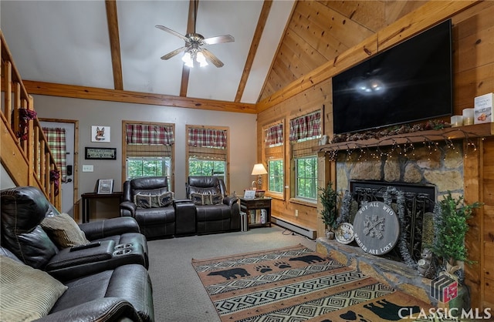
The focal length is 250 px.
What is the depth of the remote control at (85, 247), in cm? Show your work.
Edges: (69, 249), (101, 243)
Physical span across the view: about 25.8 cm
Span in the image = sqrt((101 - 69)^2 + (249 - 243)^2) = 33 px
Depth = focal length * physical span / span in the image = 250 * 25.8 / 33 = 195.5 cm
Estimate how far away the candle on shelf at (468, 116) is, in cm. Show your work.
Edges: (468, 108), (468, 125)
Physical span across the view: about 14.9 cm
Span in the image = 125 - 108 = 17 px
Depth = focal length * physical span / span in the image = 250 * 14.9 / 17 = 219.1 cm
